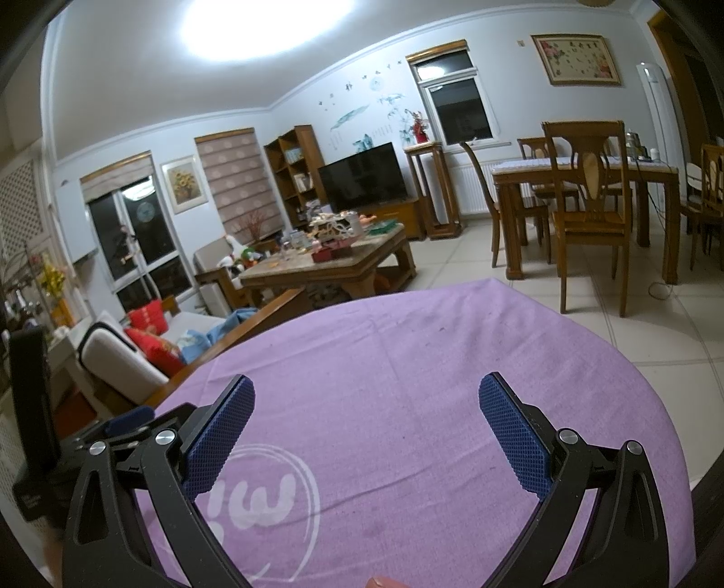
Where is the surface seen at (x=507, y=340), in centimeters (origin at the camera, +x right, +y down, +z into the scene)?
(14.0, 3.5, 24.9)

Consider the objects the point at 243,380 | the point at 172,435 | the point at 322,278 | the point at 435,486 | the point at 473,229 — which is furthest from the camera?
the point at 473,229

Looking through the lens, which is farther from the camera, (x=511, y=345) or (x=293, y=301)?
(x=293, y=301)

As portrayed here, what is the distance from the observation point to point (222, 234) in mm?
3526

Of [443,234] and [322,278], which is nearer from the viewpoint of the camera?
[322,278]

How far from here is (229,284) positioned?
2701mm

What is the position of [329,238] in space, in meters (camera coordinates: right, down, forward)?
(-0.279, -0.525, 2.195)

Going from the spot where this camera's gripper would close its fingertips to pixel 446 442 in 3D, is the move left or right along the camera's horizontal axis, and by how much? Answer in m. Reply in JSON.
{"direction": "right", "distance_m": 0.059}

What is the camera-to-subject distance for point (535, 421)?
72mm

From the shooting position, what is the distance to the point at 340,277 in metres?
1.76

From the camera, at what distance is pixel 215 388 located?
1.062ft

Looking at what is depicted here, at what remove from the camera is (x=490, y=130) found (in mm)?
2683

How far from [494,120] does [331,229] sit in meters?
2.42

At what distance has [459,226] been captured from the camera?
10.273 ft

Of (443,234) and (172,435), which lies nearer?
(172,435)

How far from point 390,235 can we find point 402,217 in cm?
135.9

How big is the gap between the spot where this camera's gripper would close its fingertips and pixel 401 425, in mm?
108

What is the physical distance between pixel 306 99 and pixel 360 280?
12.014 feet

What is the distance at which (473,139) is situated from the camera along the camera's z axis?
286.3 cm

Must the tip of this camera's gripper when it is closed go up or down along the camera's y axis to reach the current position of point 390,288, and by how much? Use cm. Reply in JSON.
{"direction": "up", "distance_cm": 14.9}

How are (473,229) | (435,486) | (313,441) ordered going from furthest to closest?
(473,229) → (313,441) → (435,486)

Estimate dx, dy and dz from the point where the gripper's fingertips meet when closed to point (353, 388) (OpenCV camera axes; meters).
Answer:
(-0.012, 0.047, 0.142)

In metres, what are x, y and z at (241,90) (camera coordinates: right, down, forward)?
(-1.771, -3.078, 2.862)

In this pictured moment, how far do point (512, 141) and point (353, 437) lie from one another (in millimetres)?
3557

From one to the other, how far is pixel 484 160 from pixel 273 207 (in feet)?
10.62

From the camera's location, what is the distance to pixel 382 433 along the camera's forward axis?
211 millimetres

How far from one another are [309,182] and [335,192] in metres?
0.62
